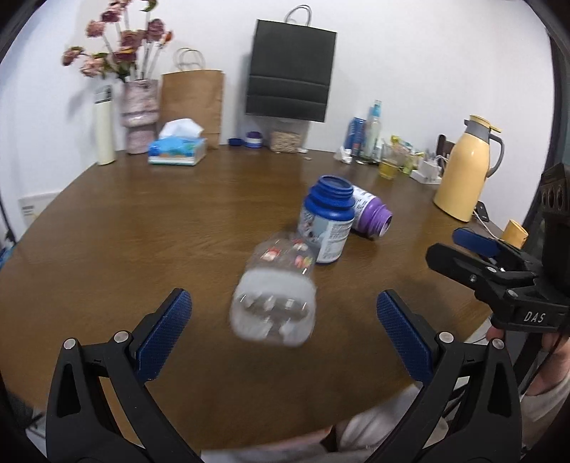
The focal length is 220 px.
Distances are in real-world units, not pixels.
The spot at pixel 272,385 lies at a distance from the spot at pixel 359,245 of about 23.4 centimetres.
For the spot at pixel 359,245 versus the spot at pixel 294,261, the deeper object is the spot at pixel 359,245.
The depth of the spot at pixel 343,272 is 26.0 centimetres.
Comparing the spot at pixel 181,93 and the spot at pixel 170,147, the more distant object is the spot at pixel 181,93.
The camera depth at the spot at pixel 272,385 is 13.8 centimetres.
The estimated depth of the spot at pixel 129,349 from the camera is 5.6 centimetres.
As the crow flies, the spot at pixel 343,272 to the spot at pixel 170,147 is 47.6 centimetres.
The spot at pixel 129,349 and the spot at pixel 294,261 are 13.5 centimetres apart.
